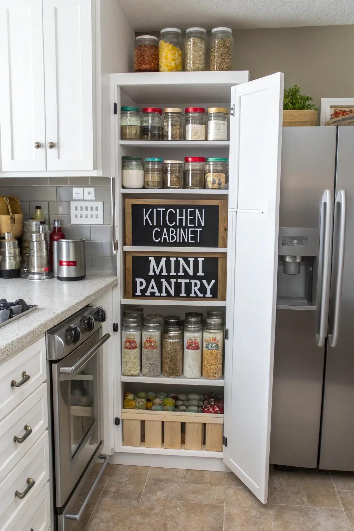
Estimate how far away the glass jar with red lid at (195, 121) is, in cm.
230.1
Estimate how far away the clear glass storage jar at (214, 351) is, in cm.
239.5
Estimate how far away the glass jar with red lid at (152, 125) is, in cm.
234.2
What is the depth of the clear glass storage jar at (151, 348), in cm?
243.9
